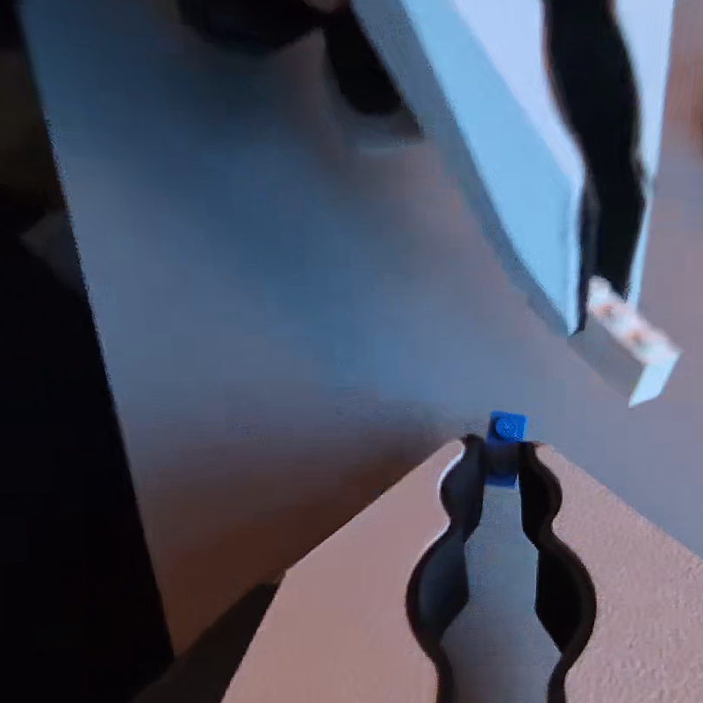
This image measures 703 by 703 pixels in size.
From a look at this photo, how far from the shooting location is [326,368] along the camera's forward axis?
0.597 feet

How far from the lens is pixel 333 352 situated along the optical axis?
0.184m

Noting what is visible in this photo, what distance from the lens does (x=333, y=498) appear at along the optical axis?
6.46 inches

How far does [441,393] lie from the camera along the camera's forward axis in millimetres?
175

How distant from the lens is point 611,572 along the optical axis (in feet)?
0.288

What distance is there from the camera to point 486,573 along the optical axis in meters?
0.150

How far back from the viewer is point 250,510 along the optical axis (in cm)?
16.5

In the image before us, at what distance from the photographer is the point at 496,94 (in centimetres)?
12.0
